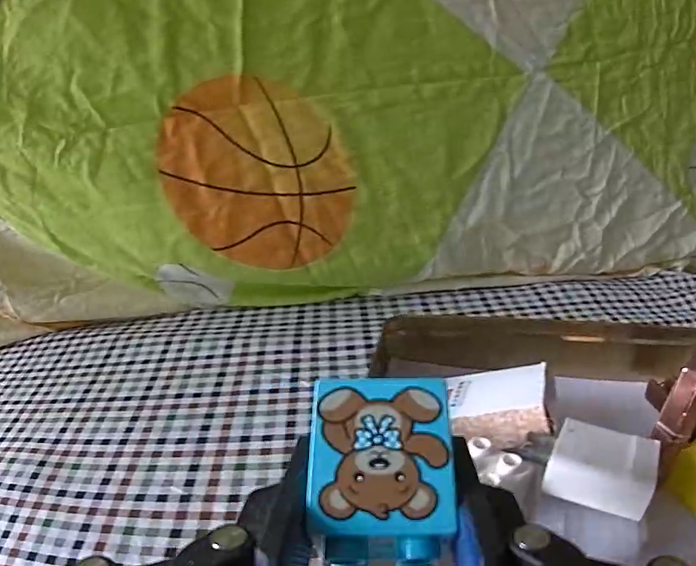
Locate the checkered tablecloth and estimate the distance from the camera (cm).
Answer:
(17,422), 27.6 cm

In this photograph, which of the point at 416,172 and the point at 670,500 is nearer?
the point at 670,500

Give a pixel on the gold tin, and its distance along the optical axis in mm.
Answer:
(621, 339), 269 mm

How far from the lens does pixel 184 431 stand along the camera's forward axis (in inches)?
10.72

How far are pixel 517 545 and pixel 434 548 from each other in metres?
0.020

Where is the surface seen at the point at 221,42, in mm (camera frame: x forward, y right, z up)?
(309, -97, 184)

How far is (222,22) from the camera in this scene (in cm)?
30.3

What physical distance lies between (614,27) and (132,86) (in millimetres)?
429

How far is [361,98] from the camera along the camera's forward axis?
344mm

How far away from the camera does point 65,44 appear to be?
0.280 meters

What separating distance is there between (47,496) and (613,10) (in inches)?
23.52

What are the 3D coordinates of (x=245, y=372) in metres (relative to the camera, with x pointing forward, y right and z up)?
(0.332, -0.076, -0.065)

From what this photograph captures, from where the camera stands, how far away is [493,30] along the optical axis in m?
0.337

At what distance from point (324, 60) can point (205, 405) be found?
0.267m

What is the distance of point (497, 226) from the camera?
405mm

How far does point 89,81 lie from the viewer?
29.7 centimetres

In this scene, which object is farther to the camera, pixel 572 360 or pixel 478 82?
pixel 478 82

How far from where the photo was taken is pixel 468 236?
15.89 inches

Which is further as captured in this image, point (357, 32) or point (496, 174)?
point (496, 174)
